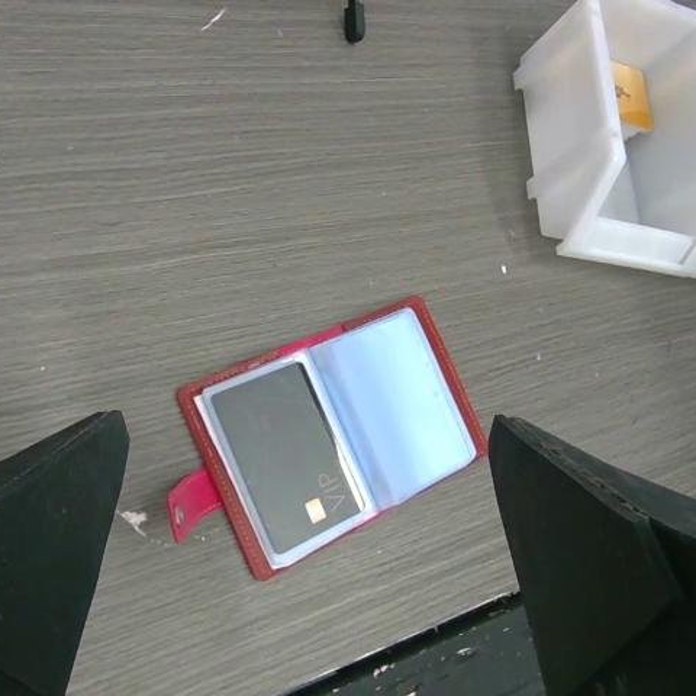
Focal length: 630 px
Question: Does the red card holder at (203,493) lie left or right of the jaws?
Options: left | right
Answer: left

Question: Under 4 inches from my fingertips to the dark grey credit card?
Options: Yes | No
Answer: No

Question: would 4 inches of forward travel leave the gripper short of the red card holder
Options: No | Yes
Answer: No

